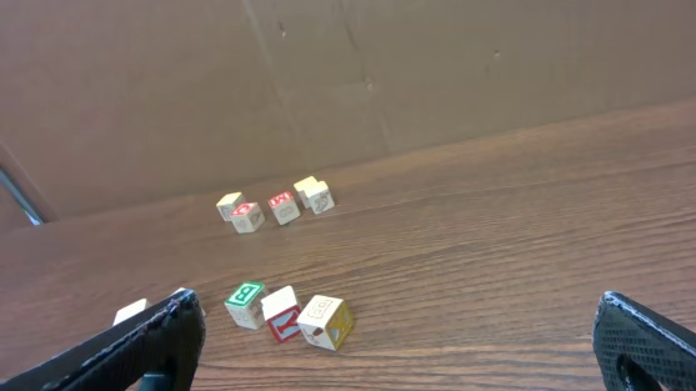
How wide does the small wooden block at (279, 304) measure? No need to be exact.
3 cm.

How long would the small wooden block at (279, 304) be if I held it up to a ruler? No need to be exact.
4 cm.

